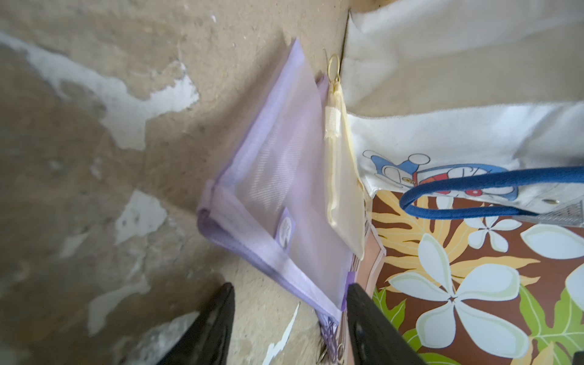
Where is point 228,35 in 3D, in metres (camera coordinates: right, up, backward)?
(-0.028, 0.060, -0.091)

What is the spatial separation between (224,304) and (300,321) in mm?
116

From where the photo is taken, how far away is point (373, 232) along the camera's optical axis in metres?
0.37

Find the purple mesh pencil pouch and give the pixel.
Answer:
(284, 177)

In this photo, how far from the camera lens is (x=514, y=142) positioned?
19.3cm

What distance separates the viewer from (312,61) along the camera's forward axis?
169mm

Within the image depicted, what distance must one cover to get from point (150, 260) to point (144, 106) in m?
0.05

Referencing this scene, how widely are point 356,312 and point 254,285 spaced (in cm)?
5.7

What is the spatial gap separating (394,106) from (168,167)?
20.8 centimetres

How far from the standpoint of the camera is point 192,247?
80mm

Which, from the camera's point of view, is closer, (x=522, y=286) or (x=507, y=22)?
(x=507, y=22)

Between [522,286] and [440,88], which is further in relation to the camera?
[522,286]

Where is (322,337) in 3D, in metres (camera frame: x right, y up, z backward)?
(0.035, -0.159, -0.220)

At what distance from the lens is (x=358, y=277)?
317 millimetres

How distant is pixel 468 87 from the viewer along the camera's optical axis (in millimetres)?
184

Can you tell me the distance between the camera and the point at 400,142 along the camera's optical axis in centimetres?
23.5

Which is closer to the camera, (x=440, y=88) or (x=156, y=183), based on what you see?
(x=156, y=183)

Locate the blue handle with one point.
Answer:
(537, 173)

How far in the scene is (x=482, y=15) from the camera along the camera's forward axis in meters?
0.20
